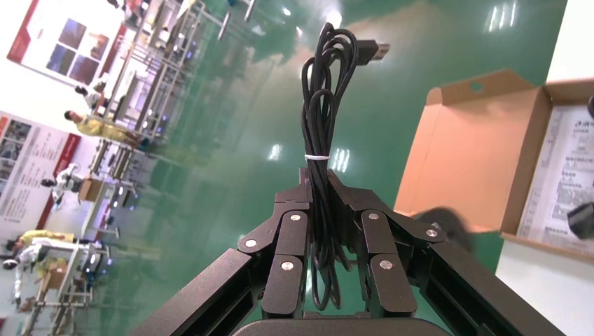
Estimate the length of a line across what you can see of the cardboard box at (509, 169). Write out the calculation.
Real size ≈ 22.3 cm
Edges: (494, 230), (531, 84)
Apparent size = √((531 - 494)² + (230 - 84)²) = 151 px
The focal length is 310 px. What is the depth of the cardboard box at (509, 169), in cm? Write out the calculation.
Depth = focal length × real size / apparent size = 310 × 22.3 / 151 = 45.8 cm
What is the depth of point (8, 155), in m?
4.376
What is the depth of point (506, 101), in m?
0.473
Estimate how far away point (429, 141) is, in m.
0.582
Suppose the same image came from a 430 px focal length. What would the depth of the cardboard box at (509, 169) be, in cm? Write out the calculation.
Depth = focal length × real size / apparent size = 430 × 22.3 / 151 = 63.5 cm
